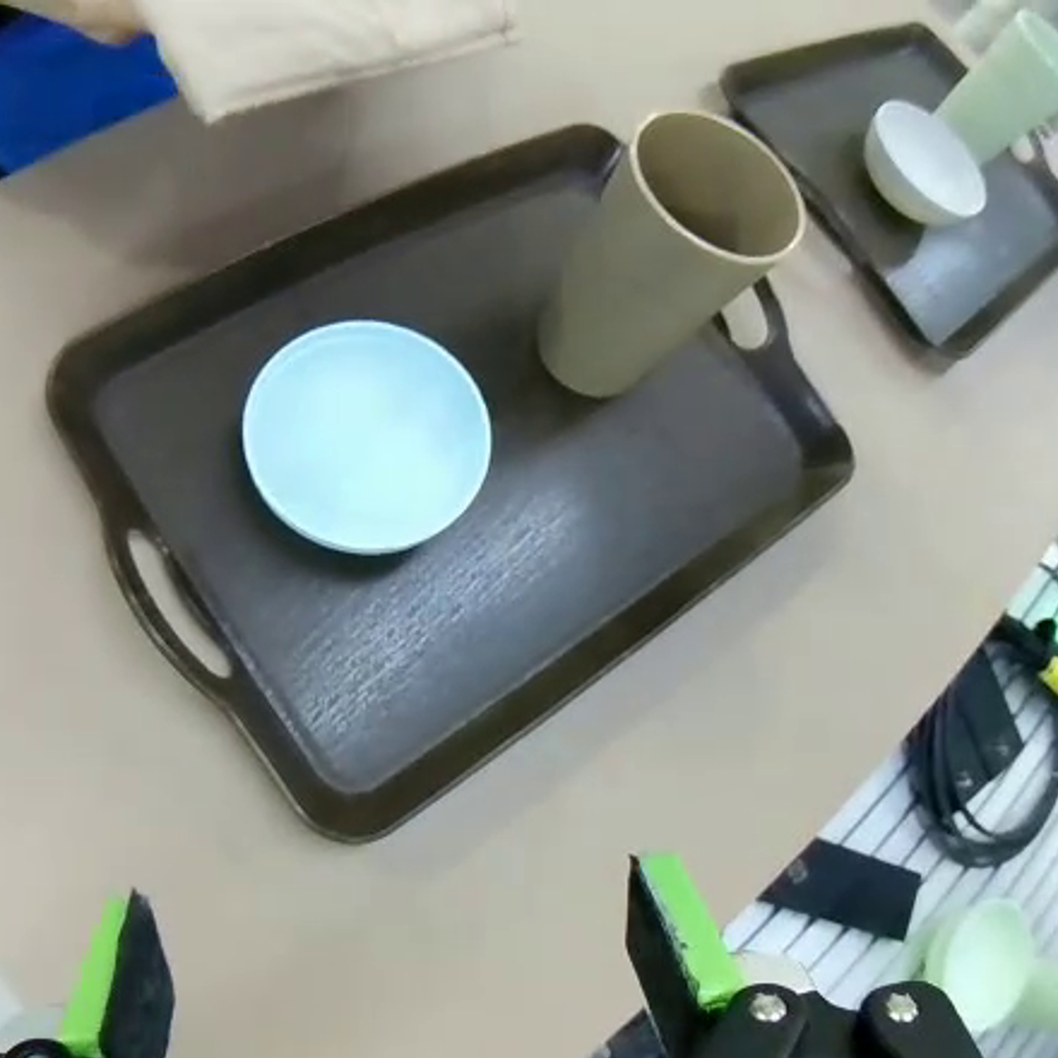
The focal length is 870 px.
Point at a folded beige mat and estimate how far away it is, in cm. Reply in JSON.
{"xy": [333, 46], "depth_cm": 32.7}
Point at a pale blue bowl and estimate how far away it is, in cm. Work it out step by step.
Position in the image: (366, 436)
Endpoints: (241, 437), (491, 437)
Span in pixels = 491 - 241 = 250 px
Physical span ≈ 11.6 cm
Depth = focal length * physical span / span in pixels = 870 * 11.6 / 250 = 40.4 cm
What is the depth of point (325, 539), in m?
0.376
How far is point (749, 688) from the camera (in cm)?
47.7
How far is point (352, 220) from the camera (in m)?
0.454
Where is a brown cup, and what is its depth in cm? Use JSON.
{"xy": [667, 251], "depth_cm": 34.2}
